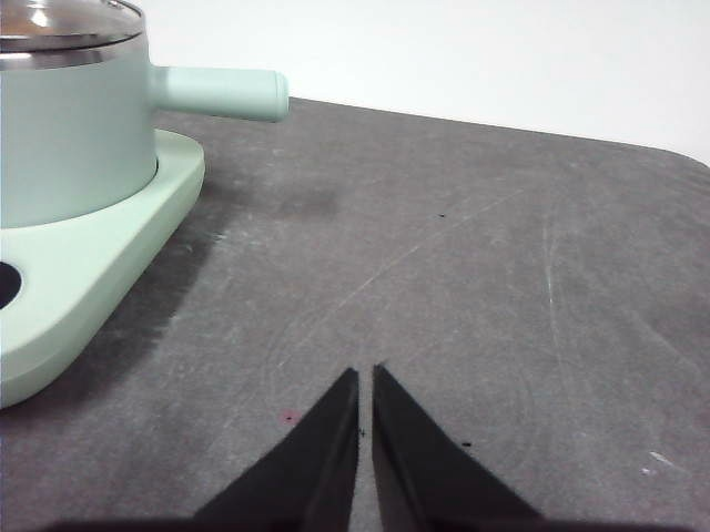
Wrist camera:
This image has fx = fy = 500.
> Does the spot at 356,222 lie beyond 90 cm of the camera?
No.
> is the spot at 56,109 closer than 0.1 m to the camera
No.
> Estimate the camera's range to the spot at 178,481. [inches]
8.6 in.
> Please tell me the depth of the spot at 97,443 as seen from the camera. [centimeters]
22.7 cm.
